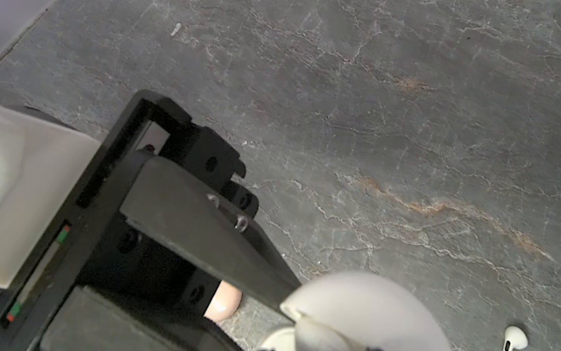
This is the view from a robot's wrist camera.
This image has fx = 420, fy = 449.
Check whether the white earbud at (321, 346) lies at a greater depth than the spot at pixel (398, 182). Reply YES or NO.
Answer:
NO.
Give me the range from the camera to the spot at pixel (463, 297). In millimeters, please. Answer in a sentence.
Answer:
Looking through the camera, the spot at pixel (463, 297) is about 349 mm away.
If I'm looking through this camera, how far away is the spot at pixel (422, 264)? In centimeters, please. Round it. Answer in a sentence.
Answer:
From the viewpoint of this photo, the spot at pixel (422, 264) is 36 cm away.
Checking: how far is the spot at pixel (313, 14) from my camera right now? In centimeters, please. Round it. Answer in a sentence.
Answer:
The distance from the camera to the spot at pixel (313, 14) is 44 cm.
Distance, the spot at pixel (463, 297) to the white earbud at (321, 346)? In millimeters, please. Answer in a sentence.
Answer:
The spot at pixel (463, 297) and the white earbud at (321, 346) sit about 291 mm from each other.
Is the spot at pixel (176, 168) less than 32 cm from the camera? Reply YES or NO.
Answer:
YES.
